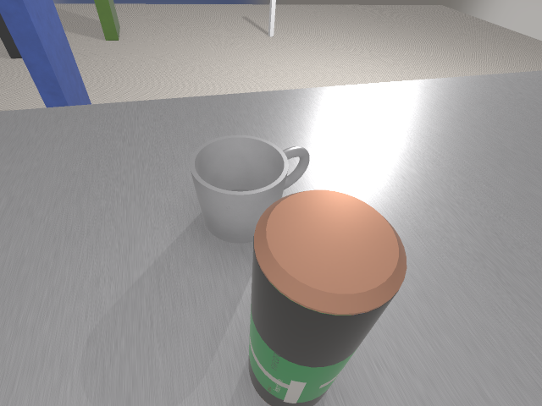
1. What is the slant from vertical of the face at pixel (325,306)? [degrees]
44 deg.
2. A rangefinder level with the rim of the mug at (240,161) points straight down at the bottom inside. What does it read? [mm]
58 millimeters.
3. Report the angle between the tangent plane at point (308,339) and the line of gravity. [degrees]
0 deg.
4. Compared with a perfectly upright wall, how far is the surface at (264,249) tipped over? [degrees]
46 deg.
